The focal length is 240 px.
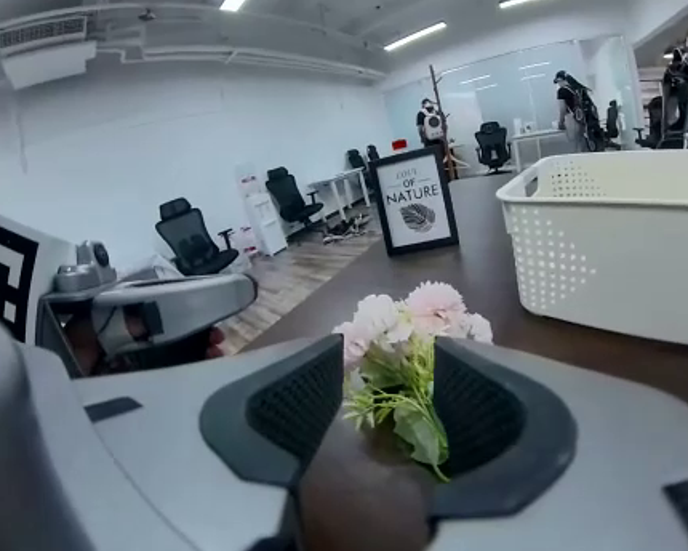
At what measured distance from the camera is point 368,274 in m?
0.465

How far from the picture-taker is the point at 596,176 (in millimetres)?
229

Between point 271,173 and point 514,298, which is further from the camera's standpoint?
point 271,173

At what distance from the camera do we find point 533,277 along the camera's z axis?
7.98 inches

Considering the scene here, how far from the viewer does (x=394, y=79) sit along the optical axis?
4.218m

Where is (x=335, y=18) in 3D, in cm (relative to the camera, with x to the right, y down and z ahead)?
(-39.0, -441.9, 282.9)

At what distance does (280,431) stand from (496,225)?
53.6 centimetres

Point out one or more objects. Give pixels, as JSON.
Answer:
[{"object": "basket", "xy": [684, 242]}]

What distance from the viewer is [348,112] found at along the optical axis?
4.265 metres

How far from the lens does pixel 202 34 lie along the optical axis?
6.765 feet

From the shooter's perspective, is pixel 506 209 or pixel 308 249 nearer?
pixel 506 209

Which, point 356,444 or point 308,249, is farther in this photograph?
point 308,249

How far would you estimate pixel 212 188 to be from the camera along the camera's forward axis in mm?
3011

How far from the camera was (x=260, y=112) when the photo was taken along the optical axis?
126.34 inches

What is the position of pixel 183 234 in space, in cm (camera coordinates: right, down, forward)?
(-170.1, -35.6, 238.2)

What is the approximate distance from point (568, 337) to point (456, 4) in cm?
553.9

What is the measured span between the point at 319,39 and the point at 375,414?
5.263 m

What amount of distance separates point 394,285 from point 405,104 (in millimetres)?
5608
